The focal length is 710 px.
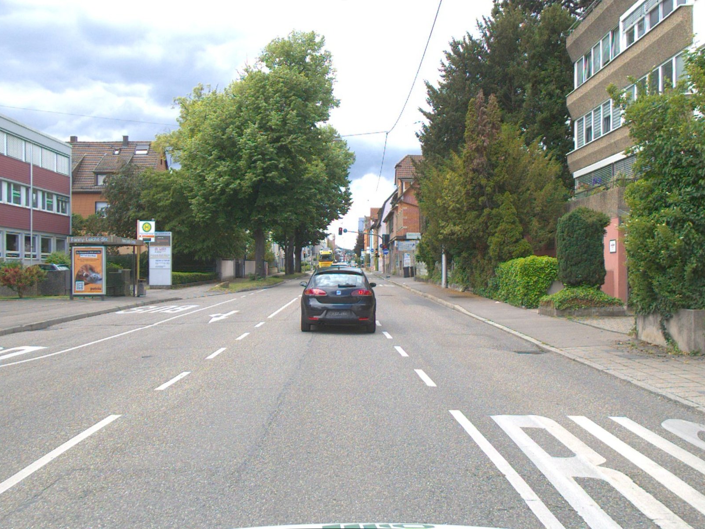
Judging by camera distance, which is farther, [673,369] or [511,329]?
[511,329]

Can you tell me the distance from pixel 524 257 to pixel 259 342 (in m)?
15.8

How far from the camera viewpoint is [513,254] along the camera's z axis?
27.2 metres

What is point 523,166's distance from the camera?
2871cm

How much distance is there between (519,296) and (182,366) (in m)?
15.5

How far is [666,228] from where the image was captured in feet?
37.6

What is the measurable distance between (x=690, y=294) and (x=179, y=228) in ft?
151

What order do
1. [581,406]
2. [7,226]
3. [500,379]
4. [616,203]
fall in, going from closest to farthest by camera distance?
[581,406]
[500,379]
[616,203]
[7,226]

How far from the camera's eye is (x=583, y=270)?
65.4ft

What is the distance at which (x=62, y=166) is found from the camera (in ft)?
182

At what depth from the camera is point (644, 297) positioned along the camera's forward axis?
13437 millimetres

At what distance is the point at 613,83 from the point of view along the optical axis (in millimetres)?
12200

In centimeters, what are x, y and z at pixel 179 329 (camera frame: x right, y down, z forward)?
(-449, 160, 1834)

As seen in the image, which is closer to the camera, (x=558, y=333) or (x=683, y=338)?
(x=683, y=338)

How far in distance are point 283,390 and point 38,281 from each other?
26.0m

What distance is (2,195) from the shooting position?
4611cm

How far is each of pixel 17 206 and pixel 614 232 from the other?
4154cm

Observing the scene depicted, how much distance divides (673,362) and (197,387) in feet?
23.7

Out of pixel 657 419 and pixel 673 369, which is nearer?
pixel 657 419

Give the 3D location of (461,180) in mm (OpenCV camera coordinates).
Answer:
(4556, -3356, 29794)

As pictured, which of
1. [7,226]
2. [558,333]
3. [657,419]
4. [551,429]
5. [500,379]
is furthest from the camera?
[7,226]

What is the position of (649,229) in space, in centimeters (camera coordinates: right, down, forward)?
(512, -57, 1233)

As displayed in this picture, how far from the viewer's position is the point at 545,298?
69.4ft
